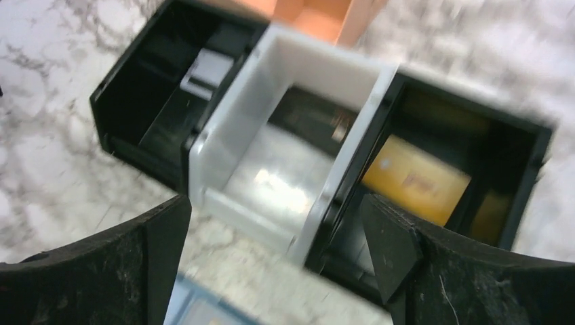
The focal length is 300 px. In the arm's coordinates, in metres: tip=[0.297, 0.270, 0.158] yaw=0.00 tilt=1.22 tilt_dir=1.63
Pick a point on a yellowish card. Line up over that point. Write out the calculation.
Yellowish card: at (408, 175)
Spot straight below the gripper: (306, 232)
Offset right in the image ≈ 0.102 m
Offset up in the image ≈ 0.051 m
Image right, in the arm's axes = (cos(yaw), sin(yaw)) = (cos(0.00), sin(0.00)) = (1.000, 0.000)
Image up, in the arm's axes = (-sin(yaw), cos(yaw)) = (0.000, 1.000)
Move = offset right · image right + offset up · image up = 0.102 · (1.000, 0.000) + 0.051 · (0.000, 1.000) = (0.102, 0.051) m
Target = tip + move = (0.297, 0.270) + (0.102, 0.051) = (0.399, 0.321) m
Length of the move = √(0.102² + 0.051²) = 0.114 m
Already lined up (within 0.02 m)? 0.114 ≥ 0.02, so no
